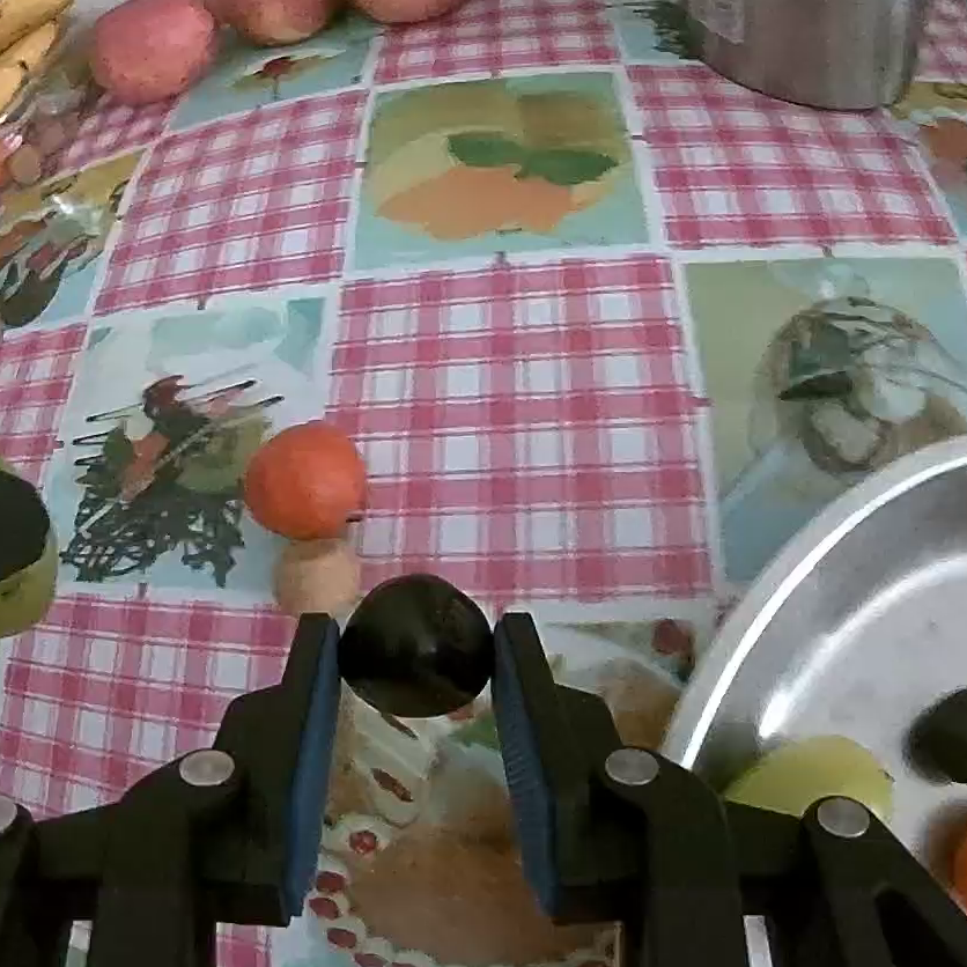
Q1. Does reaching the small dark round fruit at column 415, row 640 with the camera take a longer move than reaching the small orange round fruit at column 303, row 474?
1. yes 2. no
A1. 2.

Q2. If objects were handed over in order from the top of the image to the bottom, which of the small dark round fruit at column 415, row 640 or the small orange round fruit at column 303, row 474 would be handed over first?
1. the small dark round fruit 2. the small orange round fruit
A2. 2.

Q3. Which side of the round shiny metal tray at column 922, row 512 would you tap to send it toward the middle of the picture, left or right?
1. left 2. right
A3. 2.

